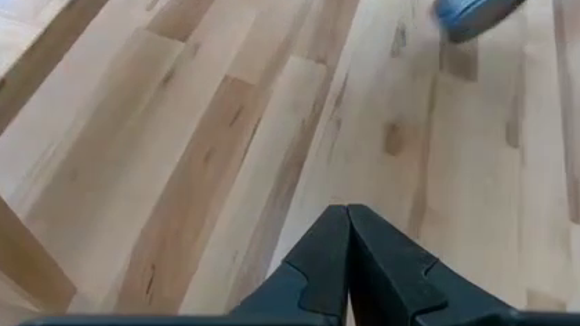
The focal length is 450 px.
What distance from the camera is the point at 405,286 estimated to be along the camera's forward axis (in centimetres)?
6.5

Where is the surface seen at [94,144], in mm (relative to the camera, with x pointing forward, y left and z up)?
(330, 141, 14)

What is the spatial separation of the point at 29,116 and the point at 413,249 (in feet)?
1.104

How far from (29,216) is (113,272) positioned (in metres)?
0.068

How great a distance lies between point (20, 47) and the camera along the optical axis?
0.156m

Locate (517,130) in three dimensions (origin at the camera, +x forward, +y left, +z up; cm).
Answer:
(40.0, -20.9, 3.0)

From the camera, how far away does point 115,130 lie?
338mm

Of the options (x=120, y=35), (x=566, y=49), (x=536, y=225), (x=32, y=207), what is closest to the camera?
(x=32, y=207)

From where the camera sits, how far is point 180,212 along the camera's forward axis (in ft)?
1.027

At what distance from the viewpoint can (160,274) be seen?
290 millimetres

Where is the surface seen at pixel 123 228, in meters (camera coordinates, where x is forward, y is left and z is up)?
(0.302, 0.110, -0.043)

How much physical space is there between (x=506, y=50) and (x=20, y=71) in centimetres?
44.8

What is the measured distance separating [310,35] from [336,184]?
0.526 feet

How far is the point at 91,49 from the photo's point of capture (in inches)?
14.75

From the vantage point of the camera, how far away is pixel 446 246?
329 mm

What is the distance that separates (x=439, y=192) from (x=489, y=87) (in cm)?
14.2

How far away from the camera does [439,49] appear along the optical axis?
0.442m

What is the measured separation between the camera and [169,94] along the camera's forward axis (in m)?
0.363

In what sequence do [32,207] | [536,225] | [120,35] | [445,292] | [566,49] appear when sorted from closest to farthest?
[445,292] → [32,207] → [536,225] → [120,35] → [566,49]

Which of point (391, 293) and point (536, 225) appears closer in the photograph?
point (391, 293)

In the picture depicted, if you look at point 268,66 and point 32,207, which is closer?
point 32,207

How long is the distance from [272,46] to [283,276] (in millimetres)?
361

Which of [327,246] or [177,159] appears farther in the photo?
[177,159]
